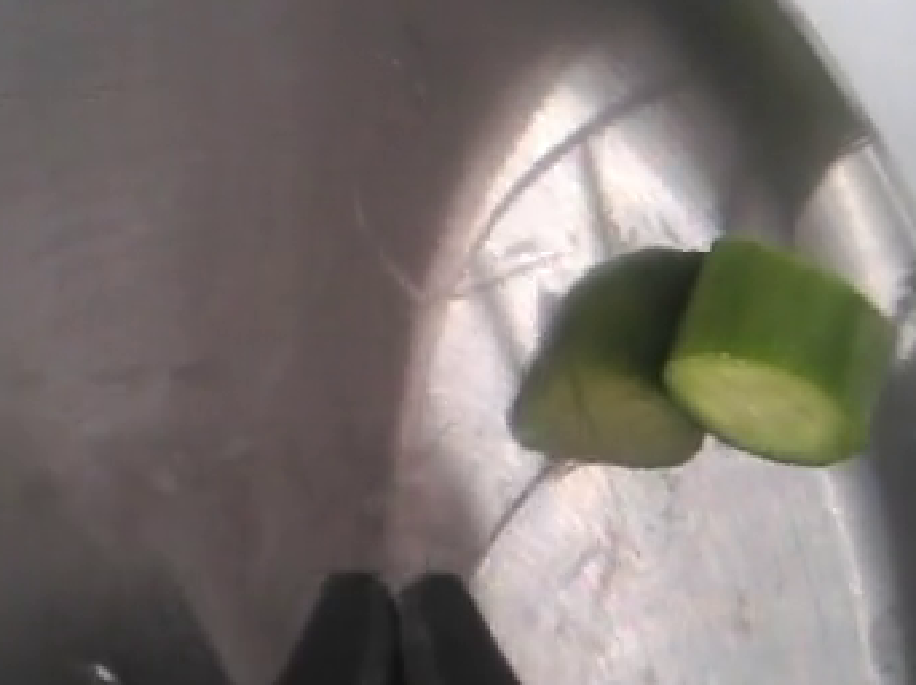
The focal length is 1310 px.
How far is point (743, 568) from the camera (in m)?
0.199
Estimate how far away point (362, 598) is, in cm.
11.0
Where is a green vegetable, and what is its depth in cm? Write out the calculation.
Pixel: (778, 359)
Edges: (684, 321), (877, 393)
Size in the image = √((877 - 684)² + (393 - 321)²) = 206 px
Real size ≈ 2.7 cm
Distance = focal length · real size / size in the image = 1310 · 2.7 / 206 = 17.2 cm
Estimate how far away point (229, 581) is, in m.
0.144
